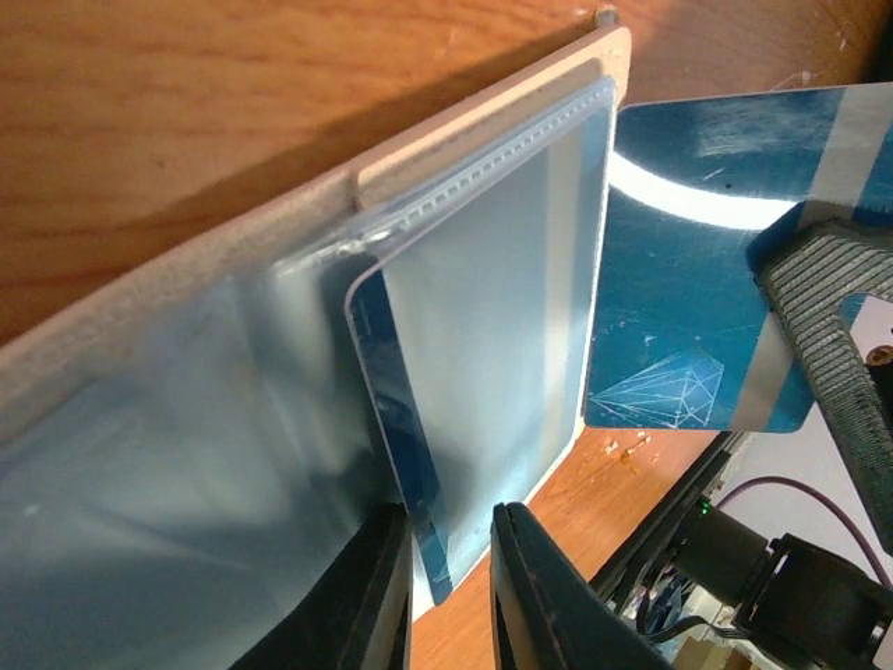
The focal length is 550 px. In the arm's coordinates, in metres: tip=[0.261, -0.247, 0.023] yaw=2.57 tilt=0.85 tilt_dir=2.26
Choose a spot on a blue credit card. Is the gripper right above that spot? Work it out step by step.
Blue credit card: pixel (689, 348)
Where the gripper would land: (435, 524)
Gap right in the picture ≈ 0.063 m
Gap up in the picture ≈ 0.011 m
Picture right, in the arm's axes = (cos(yaw), sin(yaw)) = (cos(2.57), sin(2.57)) = (-0.841, 0.541)
Picture up, in the arm's axes = (-sin(yaw), cos(yaw)) = (-0.541, -0.841)
Move = gap right · picture right + gap up · picture up = 0.063 · (-0.841, 0.541) + 0.011 · (-0.541, -0.841) = (-0.059, 0.025) m
Goal = tip + move = (0.261, -0.247) + (-0.059, 0.025) = (0.202, -0.222) m
Length of the move = √((-0.059)² + 0.025²) = 0.064 m
Lined up (within 0.02 m)? 0.064 ≥ 0.02, so no
